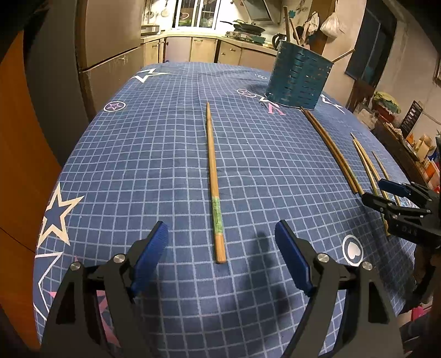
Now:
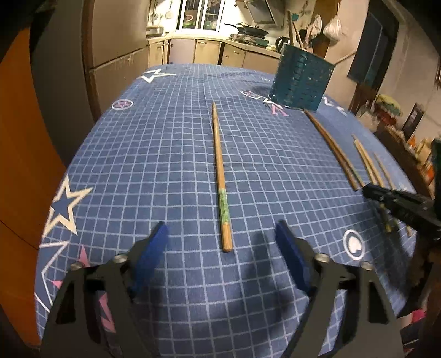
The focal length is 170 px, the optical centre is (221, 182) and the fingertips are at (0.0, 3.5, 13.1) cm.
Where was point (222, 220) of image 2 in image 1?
[215, 231]
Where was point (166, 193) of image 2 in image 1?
[157, 202]
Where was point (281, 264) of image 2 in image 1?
[277, 274]
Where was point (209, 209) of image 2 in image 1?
[202, 218]
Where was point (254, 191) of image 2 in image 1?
[249, 197]
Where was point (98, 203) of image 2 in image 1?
[89, 213]
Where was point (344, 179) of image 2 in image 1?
[343, 181]
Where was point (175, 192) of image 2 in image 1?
[166, 201]
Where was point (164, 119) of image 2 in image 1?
[156, 121]
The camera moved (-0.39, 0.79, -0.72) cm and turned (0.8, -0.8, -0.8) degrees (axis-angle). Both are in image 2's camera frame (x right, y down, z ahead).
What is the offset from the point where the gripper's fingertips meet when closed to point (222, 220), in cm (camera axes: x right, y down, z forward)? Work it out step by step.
In image 1: (215, 231)
Lens distortion: too large to triangulate
Depth ≈ 12.9 cm
Right of the camera = (x - centre x) × depth / focal length = (222 - 221) × 12.9 / 170 = 0.1 cm
Down from the camera = (y - centre y) × depth / focal length = (220 - 182) × 12.9 / 170 = 2.9 cm
Offset = (right, down, depth) - fingertips = (0.1, 2.9, 12.9) - (0.0, 3.5, 13.1) = (0.1, -0.6, -0.2) cm
Would closing now pinch that exact spot? yes
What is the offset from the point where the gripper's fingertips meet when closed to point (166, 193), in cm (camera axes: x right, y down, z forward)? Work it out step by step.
In image 1: (157, 202)
Lens distortion: small
Without the rotation = (157, 202) rotated by (-0.8, 0.8, 0.8) degrees = (159, 203)
Disparity in y = 203 - 193 = 10 px
Pixels from centre = 203 - 182 = 21 px
Depth = (focal length × move down - pixels from centre × move ahead) / disparity = (170 × 0.79 - 21 × (-0.72)) / 10 = (134.3 - (-15.12)) / 10 = 149.42 / 10 = 14.9 cm
Right of the camera ≈ -5.1 cm
Down from the camera ≈ 1.1 cm
Offset = (right, down, depth) - fingertips = (-5.1, 1.1, 14.9) - (0.0, 3.5, 13.1) = (-5.1, -2.4, 1.8) cm
Would closing now pinch that exact spot? no
